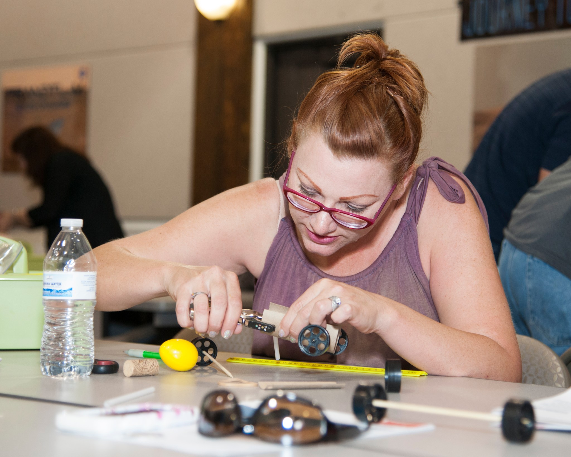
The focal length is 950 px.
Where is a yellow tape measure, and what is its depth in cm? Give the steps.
Pixel: (318, 365)
Edge pixels: (226, 360), (426, 374)
Apparent span = √((426 − 226)² + (374 − 360)²) = 200 px
True span ≈ 27.2 cm
Depth = focal length × true span / apparent span = 950 × 27.2 / 200 = 129.2 cm
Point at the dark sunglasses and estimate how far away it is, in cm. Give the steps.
Pixel: (272, 420)
Edge pixels: (200, 412), (366, 429)
Apparent span = √((366 − 200)² + (429 − 412)²) = 167 px
True span ≈ 15.9 cm
Depth = focal length × true span / apparent span = 950 × 15.9 / 167 = 90.4 cm
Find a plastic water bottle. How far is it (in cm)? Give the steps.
Pixel: (68, 303)
Edge pixels: (66, 376), (72, 219)
Apparent span = √((72 − 66)² + (376 − 219)²) = 157 px
True span ≈ 20.4 cm
Depth = focal length × true span / apparent span = 950 × 20.4 / 157 = 123.4 cm
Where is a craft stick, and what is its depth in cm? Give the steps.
Pixel: (436, 410)
Edge pixels: (372, 402), (500, 418)
Apparent span = √((500 − 372)² + (418 − 402)²) = 129 px
True span ≈ 13.1 cm
Depth = focal length × true span / apparent span = 950 × 13.1 / 129 = 96.5 cm
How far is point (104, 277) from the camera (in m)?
1.392
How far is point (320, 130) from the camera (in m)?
1.303
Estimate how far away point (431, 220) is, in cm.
141.4
